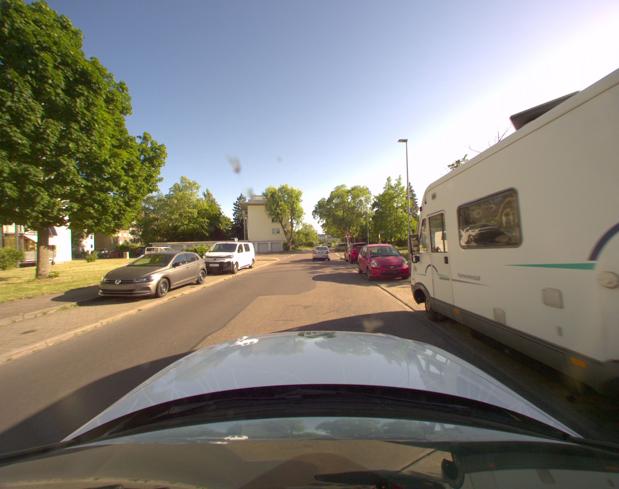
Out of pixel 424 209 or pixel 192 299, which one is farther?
pixel 192 299

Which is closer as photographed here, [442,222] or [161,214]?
[442,222]

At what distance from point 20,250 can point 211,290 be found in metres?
26.3

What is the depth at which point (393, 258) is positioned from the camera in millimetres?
9728

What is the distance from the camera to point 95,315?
5.77 meters

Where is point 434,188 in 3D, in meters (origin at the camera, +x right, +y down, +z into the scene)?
(2.05, -0.92, 3.93)

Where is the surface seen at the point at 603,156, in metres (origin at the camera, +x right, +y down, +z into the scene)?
(2.03, -0.60, 1.62)

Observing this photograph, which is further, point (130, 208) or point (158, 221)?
point (158, 221)

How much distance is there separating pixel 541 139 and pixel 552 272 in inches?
45.9

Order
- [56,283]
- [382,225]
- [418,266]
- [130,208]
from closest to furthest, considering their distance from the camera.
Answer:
[418,266]
[56,283]
[130,208]
[382,225]

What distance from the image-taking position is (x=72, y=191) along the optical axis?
367 inches

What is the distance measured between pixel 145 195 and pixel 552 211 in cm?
1539

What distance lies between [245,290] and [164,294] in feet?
8.28

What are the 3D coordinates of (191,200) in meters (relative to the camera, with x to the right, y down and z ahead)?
(-27.96, -9.62, 52.96)

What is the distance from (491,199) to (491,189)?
11cm

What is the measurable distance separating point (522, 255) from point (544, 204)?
1.76 feet

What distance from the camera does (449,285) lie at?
12.1 feet

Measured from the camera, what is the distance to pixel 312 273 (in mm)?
12607

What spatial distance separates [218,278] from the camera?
12.0 m

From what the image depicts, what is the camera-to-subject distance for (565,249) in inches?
75.1

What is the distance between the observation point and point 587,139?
1.71 meters

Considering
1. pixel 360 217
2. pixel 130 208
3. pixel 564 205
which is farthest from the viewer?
pixel 360 217

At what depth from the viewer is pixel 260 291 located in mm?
7984
